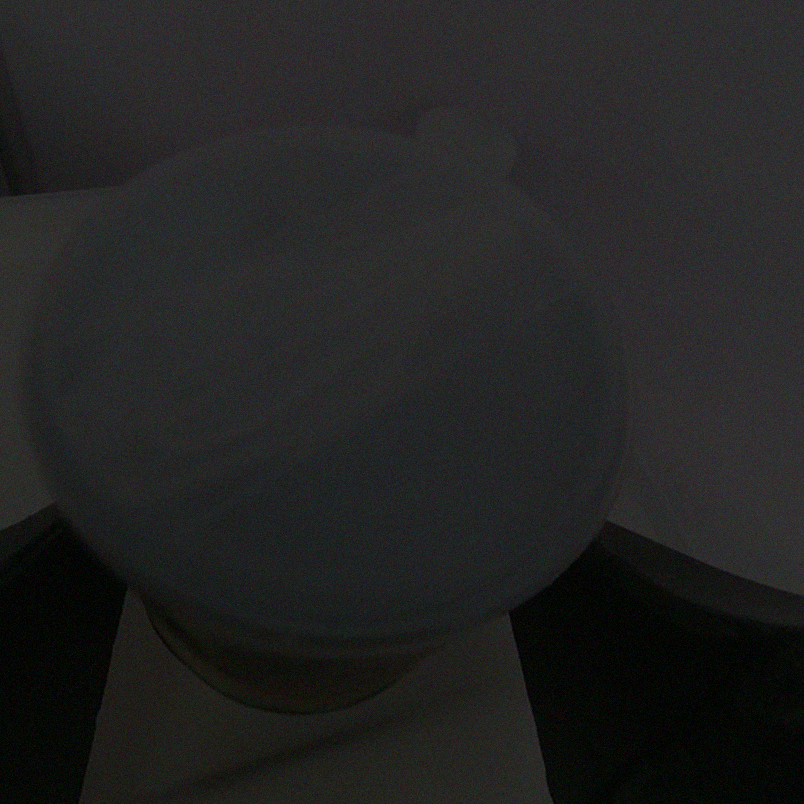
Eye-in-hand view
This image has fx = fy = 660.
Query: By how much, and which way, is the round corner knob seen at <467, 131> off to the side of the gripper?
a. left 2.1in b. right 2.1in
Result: b
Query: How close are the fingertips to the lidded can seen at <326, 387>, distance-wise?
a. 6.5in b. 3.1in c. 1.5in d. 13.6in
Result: b
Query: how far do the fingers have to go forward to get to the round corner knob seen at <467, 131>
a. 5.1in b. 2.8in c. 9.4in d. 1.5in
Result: a
